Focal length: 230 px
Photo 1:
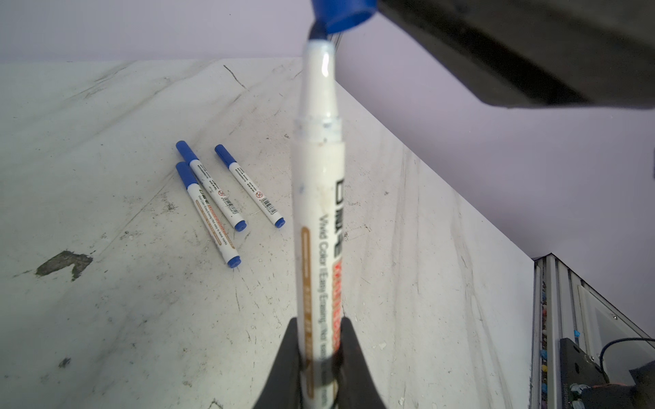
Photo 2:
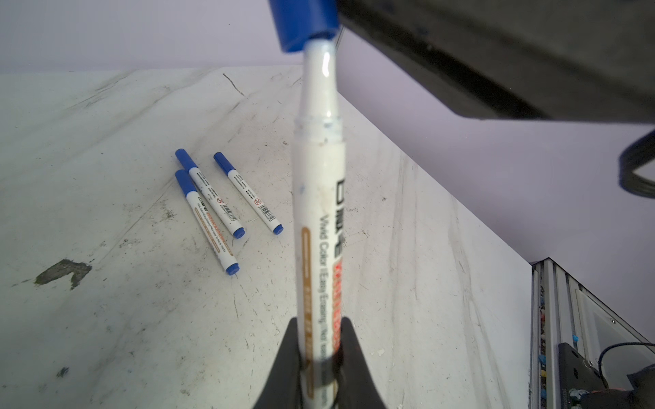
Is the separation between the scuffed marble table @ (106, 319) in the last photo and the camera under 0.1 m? No
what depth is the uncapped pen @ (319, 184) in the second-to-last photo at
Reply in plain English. Estimated at 0.054 m.
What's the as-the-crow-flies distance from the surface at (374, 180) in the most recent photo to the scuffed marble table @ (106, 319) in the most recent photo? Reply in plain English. I'd say 0.399 m.
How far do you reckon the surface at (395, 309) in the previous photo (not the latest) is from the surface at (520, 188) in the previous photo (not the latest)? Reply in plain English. Roughly 0.425 m.
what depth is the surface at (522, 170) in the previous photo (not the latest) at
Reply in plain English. The surface at (522, 170) in the previous photo (not the latest) sits about 0.485 m away.
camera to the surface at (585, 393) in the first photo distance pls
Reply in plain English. 0.303 m, roughly.
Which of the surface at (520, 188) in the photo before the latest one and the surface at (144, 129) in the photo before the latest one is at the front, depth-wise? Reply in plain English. The surface at (144, 129) in the photo before the latest one is nearer the lens.
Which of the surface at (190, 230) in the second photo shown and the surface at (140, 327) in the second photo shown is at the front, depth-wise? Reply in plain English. That would be the surface at (140, 327) in the second photo shown.
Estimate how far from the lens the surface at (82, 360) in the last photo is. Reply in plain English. Roughly 0.170 m from the viewpoint.
